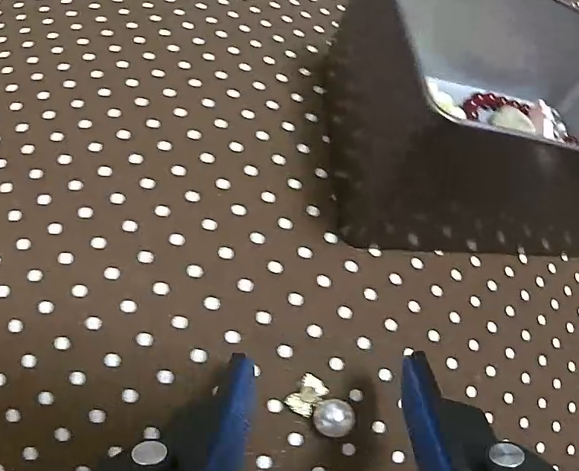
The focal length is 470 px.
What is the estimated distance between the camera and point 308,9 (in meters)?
0.23

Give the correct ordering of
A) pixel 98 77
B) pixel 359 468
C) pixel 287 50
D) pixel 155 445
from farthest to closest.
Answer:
pixel 287 50 → pixel 98 77 → pixel 359 468 → pixel 155 445

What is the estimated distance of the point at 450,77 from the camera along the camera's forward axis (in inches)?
8.42

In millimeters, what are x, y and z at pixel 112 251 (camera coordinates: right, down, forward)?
(-57, 5, 145)

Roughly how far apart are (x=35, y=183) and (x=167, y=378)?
82 mm

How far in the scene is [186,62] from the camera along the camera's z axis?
19.0 centimetres

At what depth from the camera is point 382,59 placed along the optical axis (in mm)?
136

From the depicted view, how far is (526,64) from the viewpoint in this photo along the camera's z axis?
0.20 meters

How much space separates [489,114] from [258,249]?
0.14m

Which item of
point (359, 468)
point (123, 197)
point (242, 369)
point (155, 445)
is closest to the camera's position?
point (155, 445)

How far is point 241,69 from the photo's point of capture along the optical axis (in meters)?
0.19

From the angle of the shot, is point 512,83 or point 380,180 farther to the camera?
point 512,83

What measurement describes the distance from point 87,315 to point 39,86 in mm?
100

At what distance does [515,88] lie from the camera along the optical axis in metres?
0.22

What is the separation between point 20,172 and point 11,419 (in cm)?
8.5

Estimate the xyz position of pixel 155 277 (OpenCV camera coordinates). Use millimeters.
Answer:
(-42, 13, 144)

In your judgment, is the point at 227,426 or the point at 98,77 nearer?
the point at 227,426

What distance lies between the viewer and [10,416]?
0.11 metres

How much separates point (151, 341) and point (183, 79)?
107mm

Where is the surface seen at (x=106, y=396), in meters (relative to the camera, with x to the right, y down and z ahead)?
(-0.054, 0.046, 0.124)

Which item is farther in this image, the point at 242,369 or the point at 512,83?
the point at 512,83

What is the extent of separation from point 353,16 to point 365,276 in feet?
0.32

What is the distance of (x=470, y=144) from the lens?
11.4cm
